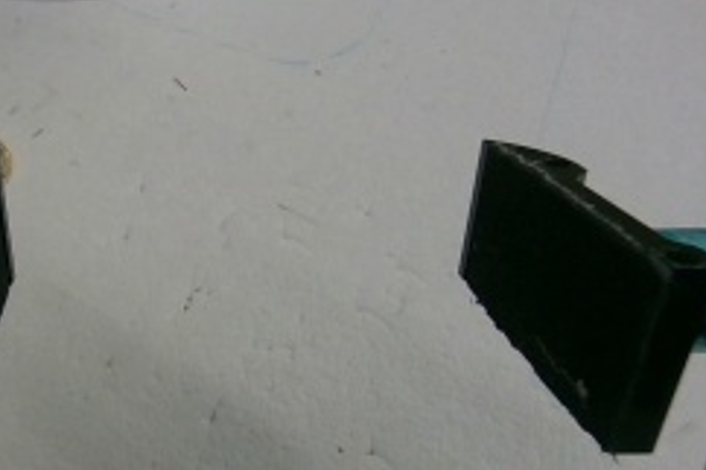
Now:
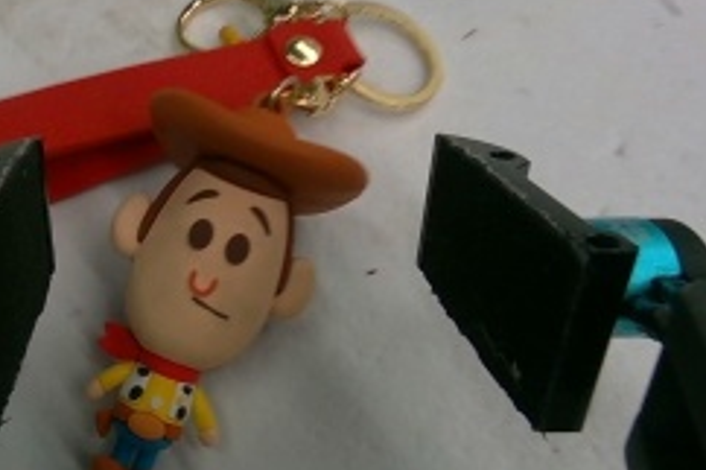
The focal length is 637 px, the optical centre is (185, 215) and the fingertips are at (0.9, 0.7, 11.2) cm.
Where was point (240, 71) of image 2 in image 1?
out of view
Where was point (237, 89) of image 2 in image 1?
out of view
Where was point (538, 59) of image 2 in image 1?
[86, 139]
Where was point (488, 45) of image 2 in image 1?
[51, 137]
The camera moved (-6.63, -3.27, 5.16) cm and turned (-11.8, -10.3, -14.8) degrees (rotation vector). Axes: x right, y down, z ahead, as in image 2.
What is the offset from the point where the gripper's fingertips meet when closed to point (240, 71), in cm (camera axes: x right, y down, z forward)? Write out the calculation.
Match in image 1: out of view, so can't triangulate
Estimated depth ≈ 13.2 cm
Right of the camera = (x − centre x) × depth ÷ focal length = (240 − 185) × 13.2 ÷ 637 = 1.1 cm
Down from the camera = (y − centre y) × depth ÷ focal length = (71 − 215) × 13.2 ÷ 637 = -3.0 cm
Offset = (right, down, depth) − fingertips = (1.1, -3.0, 13.2) − (0.9, 0.7, 11.2) = (0.2, -3.7, 2.0) cm
Between the fingers? no
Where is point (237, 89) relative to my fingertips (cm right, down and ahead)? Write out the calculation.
Match in image 1: out of view, so can't triangulate
Estimated depth ≈ 13.0 cm
Right of the camera = (x − centre x) × depth ÷ focal length = (237 − 185) × 13.0 ÷ 637 = 1.1 cm
Down from the camera = (y − centre y) × depth ÷ focal length = (89 − 215) × 13.0 ÷ 637 = -2.6 cm
Offset = (right, down, depth) − fingertips = (1.1, -2.6, 13.0) − (0.9, 0.7, 11.2) = (0.2, -3.3, 1.8) cm
Between the fingers? no
